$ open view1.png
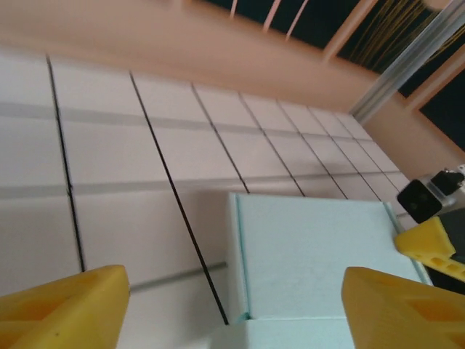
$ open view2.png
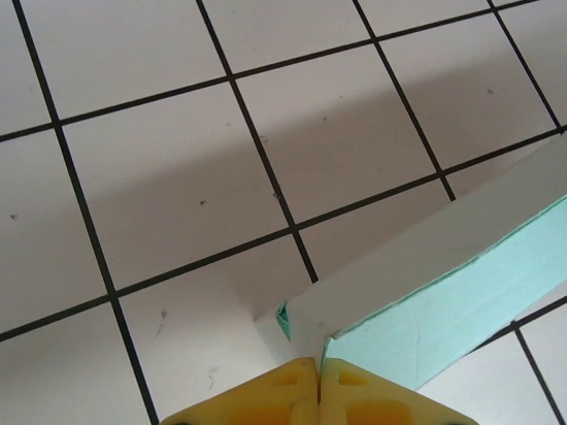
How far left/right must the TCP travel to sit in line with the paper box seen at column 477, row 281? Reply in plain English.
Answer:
It's 2.0 inches to the right.
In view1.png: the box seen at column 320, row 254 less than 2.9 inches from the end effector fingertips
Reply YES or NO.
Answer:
NO
